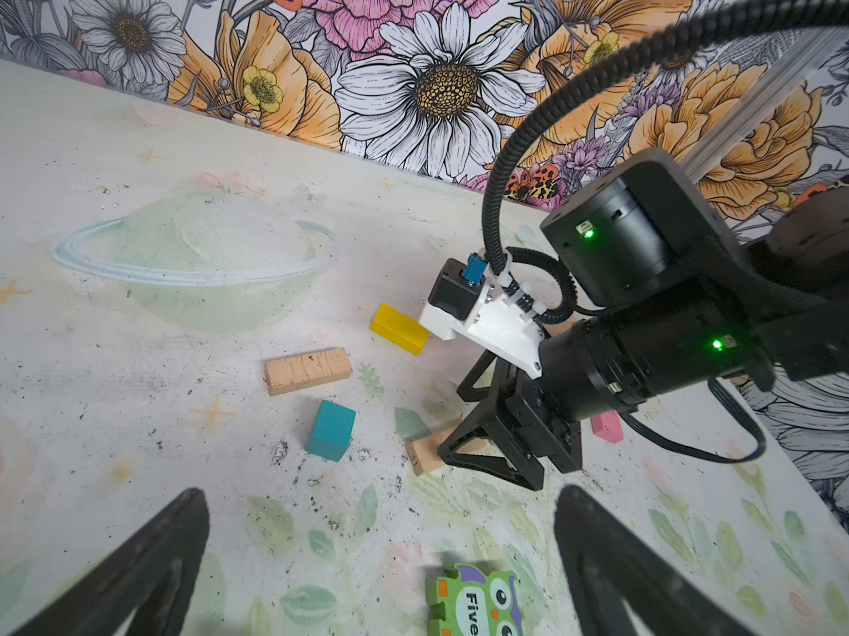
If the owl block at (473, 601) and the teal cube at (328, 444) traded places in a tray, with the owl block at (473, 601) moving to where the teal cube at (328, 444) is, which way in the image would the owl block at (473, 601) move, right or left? Left
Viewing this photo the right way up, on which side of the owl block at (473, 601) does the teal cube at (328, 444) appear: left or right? Left
